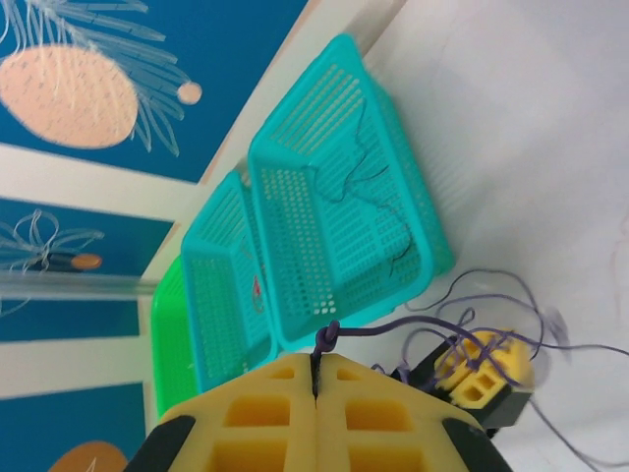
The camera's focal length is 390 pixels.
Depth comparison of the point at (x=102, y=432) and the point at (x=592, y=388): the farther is the point at (x=102, y=432).
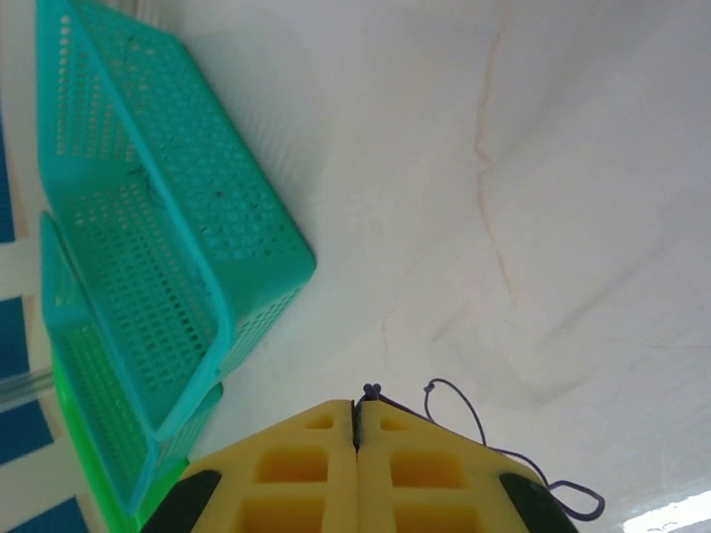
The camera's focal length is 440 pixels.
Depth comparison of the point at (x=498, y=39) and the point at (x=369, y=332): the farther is the point at (x=369, y=332).
